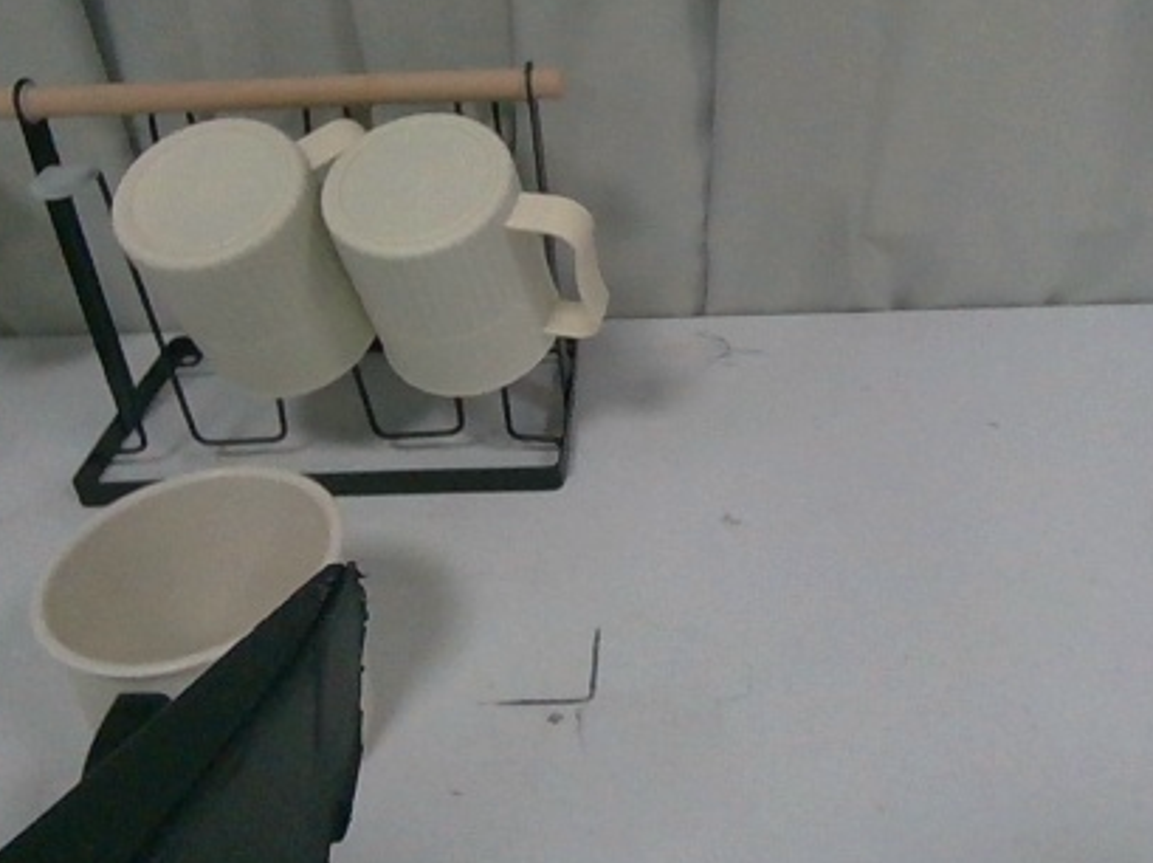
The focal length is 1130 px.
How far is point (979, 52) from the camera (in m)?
0.539
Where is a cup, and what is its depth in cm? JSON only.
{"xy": [432, 218], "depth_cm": 41.7}
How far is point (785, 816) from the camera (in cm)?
36.9
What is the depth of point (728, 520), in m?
0.496
